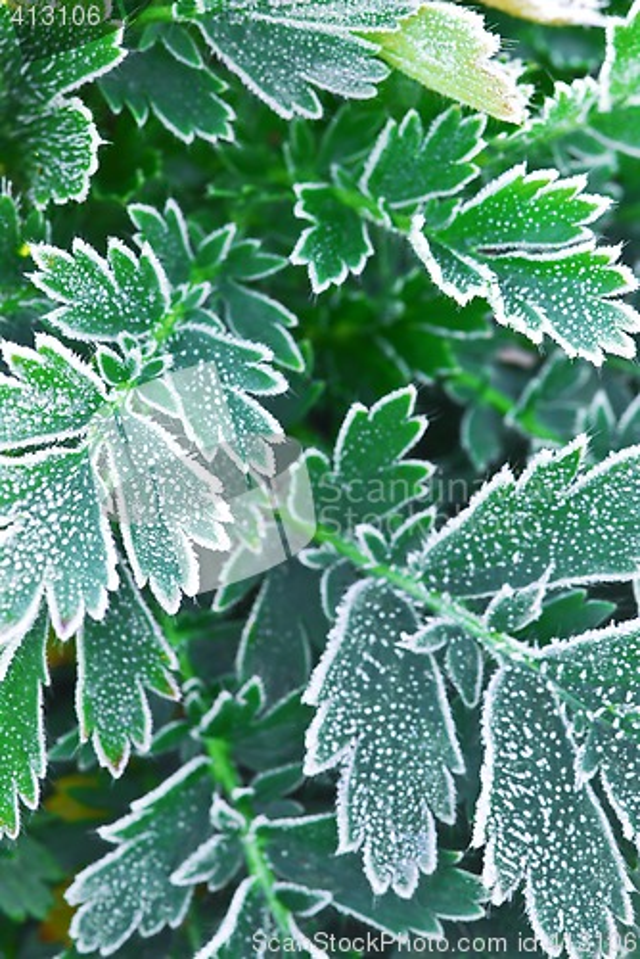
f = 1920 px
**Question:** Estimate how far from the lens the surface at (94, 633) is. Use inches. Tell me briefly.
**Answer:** 10.3in from the camera.

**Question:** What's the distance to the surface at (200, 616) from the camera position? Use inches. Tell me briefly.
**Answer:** 11.7in or so.

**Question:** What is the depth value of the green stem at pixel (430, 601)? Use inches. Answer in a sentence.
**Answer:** I'd estimate 10.5in.

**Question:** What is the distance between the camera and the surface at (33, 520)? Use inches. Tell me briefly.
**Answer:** Close to 9.5in.

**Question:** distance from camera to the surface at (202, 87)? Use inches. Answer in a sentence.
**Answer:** The surface at (202, 87) sits about 10.9in away.

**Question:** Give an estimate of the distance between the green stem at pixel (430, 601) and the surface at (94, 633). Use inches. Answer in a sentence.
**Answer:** The distance is about 1.8in.

